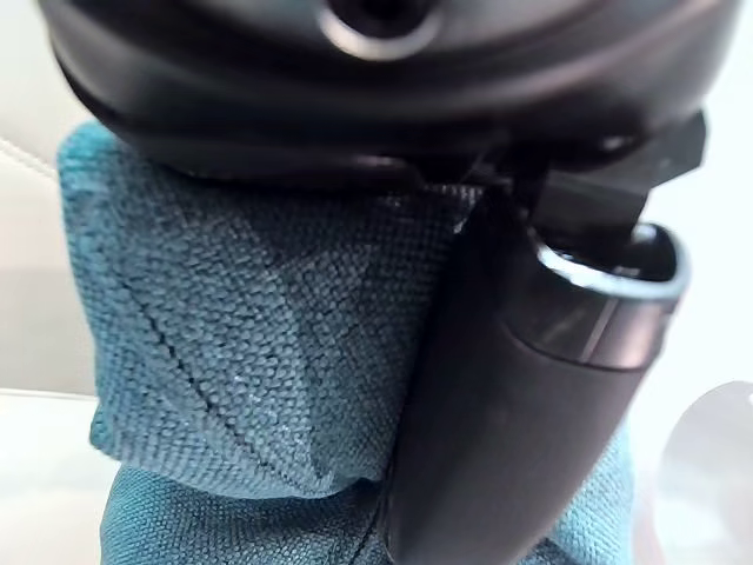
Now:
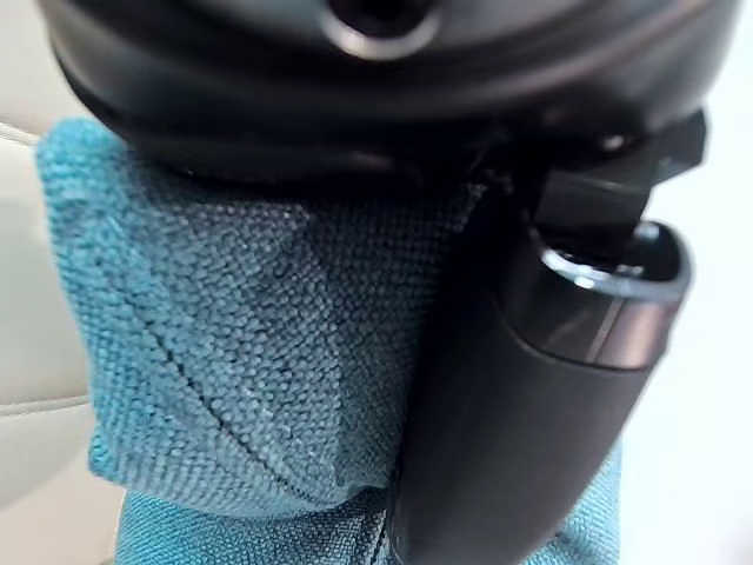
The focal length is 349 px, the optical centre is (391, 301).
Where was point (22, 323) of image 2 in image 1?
hidden
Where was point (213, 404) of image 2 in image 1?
moved
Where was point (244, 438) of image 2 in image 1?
moved
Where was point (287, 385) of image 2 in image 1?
moved
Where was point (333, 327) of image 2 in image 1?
moved
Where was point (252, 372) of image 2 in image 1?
moved
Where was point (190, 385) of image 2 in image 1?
moved
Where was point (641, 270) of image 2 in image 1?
on the gripper
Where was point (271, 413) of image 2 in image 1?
moved
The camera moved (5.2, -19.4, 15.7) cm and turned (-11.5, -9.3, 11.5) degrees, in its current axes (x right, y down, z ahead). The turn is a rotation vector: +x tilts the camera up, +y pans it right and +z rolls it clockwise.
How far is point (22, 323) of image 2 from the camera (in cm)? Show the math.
Same point in image 1: hidden, so can't triangulate
Depth by eye ~ 24.1 cm
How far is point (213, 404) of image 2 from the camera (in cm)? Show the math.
Same point in image 1: it moved, so can't triangulate
Depth by eye ~ 5.6 cm
